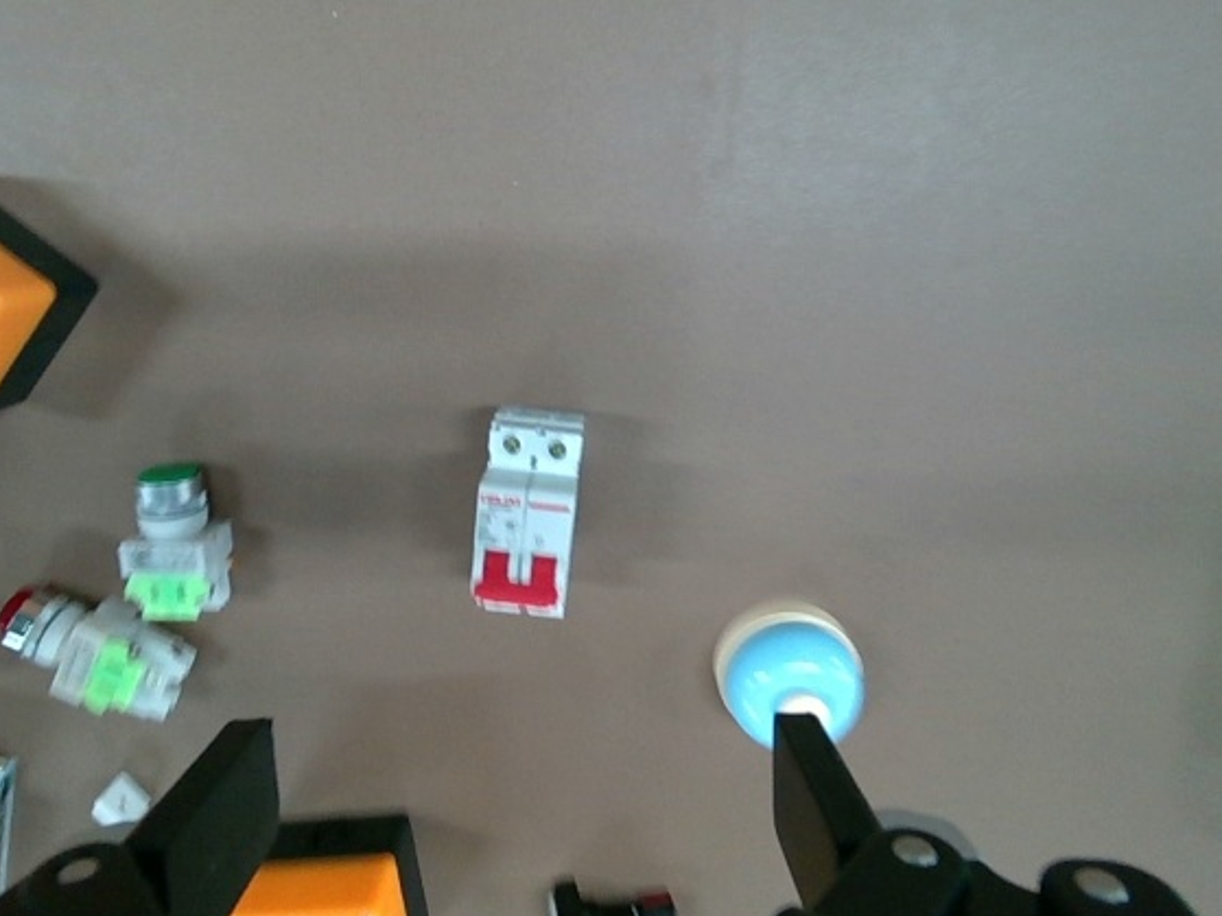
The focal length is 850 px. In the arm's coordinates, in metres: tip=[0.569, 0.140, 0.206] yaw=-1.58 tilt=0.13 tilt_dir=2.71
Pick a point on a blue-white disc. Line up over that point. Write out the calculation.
Blue-white disc: at (790, 678)
Where the gripper would land: (569, 481)
Error right in the image ≈ 0.091 m
Error up in the image ≈ -0.095 m
Image right, in the arm's axes = (cos(yaw), sin(yaw)) = (cos(-1.58), sin(-1.58)) = (-0.009, -1.000)
Image up, in the arm's axes = (-sin(yaw), cos(yaw)) = (1.000, -0.009)
Move = error right * image right + error up * image up = 0.091 * (-0.009, -1.000) + (-0.095) * (1.000, -0.009) = (-0.096, -0.090) m
Goal = tip + move = (0.569, 0.140) + (-0.096, -0.090) = (0.473, 0.050) m
Length of the move = sqrt((-0.096)^2 + (-0.090)^2) = 0.132 m
Already lined up (within 0.02 m)? 0.132 >= 0.02, so no
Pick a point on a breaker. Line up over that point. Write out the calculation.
Breaker: at (530, 512)
Where the gripper would land: (569, 481)
Error right in the image ≈ -0.015 m
Error up in the image ≈ -0.008 m
Image right, in the arm's axes = (cos(yaw), sin(yaw)) = (cos(-1.58), sin(-1.58)) = (-0.009, -1.000)
Image up, in the arm's axes = (-sin(yaw), cos(yaw)) = (1.000, -0.009)
Move = error right * image right + error up * image up = -0.015 * (-0.009, -1.000) + (-0.008) * (1.000, -0.009) = (-0.008, 0.015) m
Goal = tip + move = (0.569, 0.140) + (-0.008, 0.015) = (0.561, 0.155) m
Length of the move = sqrt((-0.008)^2 + 0.015^2) = 0.017 m
Already lined up (within 0.02 m)? 0.017 < 0.02, so yes
